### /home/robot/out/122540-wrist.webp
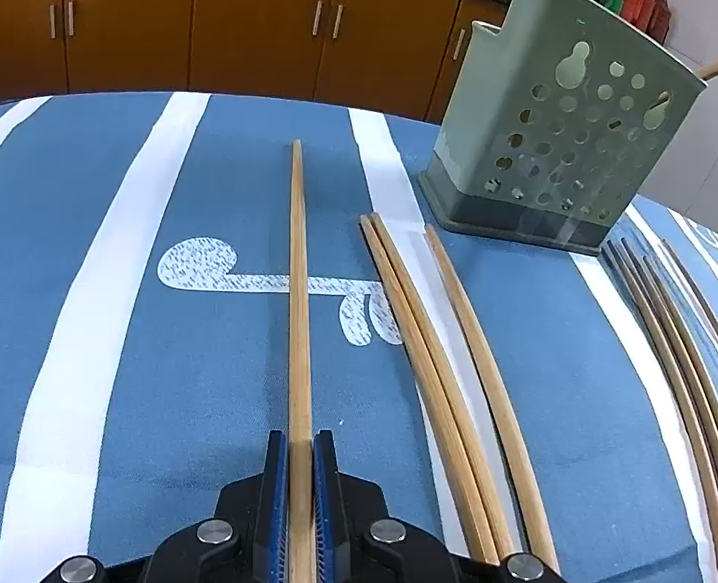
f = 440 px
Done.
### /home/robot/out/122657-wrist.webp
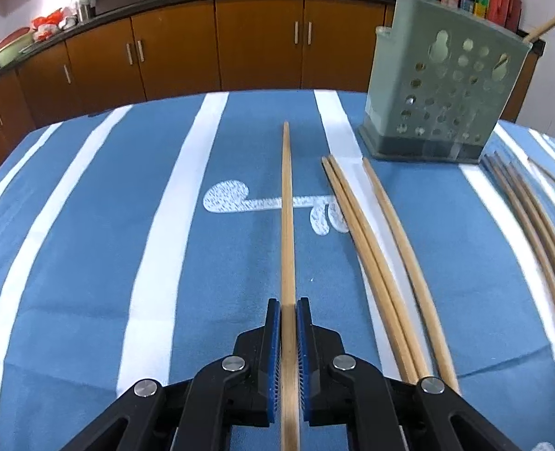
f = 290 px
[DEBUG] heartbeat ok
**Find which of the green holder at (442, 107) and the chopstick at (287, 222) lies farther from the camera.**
the green holder

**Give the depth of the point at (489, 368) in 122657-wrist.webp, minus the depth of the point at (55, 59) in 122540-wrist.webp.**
-83.0 centimetres

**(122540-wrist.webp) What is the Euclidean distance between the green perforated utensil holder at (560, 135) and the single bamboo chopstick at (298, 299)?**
about 15.5 centimetres

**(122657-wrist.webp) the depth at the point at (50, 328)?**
about 12.6 centimetres

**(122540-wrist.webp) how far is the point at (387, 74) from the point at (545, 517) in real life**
about 135.2 centimetres

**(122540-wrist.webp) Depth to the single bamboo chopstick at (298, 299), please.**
about 16.2 centimetres

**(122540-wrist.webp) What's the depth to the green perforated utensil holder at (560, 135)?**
about 19.9 centimetres

